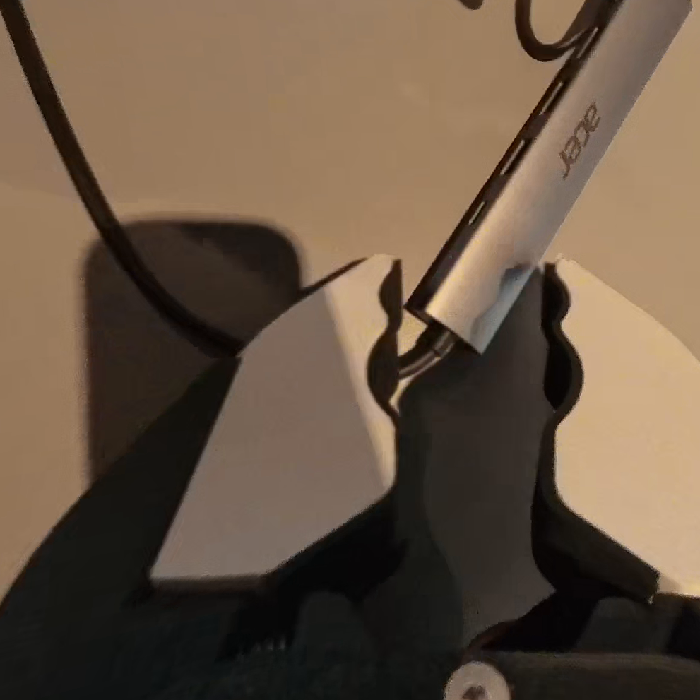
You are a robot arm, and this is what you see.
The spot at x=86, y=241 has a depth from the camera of 14.7 cm.
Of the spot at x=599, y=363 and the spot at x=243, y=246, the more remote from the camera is the spot at x=243, y=246.
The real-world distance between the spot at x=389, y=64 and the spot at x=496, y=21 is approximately 3.5 cm.
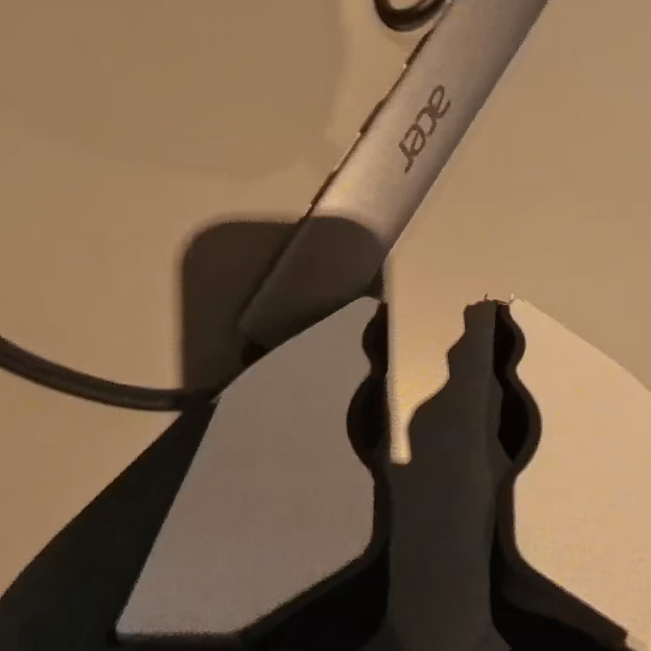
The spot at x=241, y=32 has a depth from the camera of 16.0 cm.
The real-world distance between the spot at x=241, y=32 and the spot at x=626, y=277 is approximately 11.6 cm.
